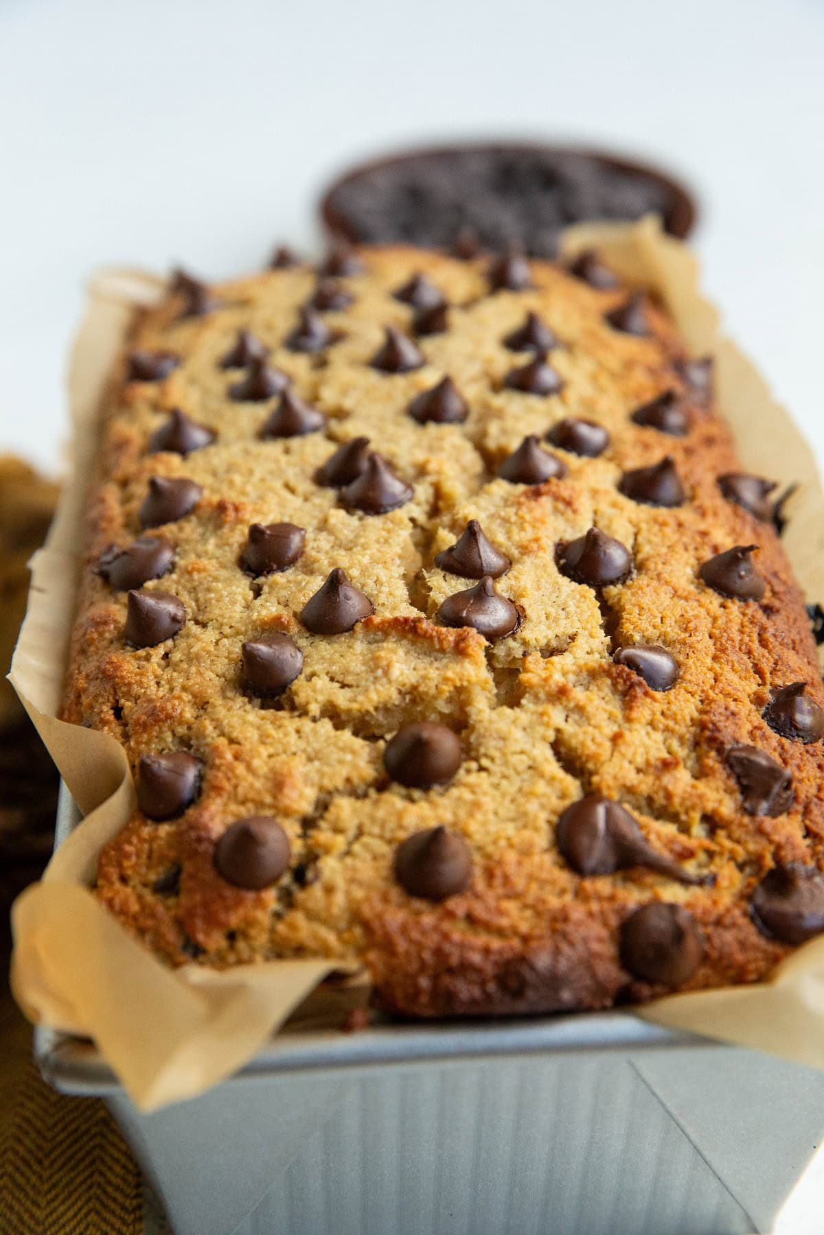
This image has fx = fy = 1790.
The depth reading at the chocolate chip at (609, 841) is 0.218 m.
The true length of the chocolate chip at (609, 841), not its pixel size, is 0.019 m.
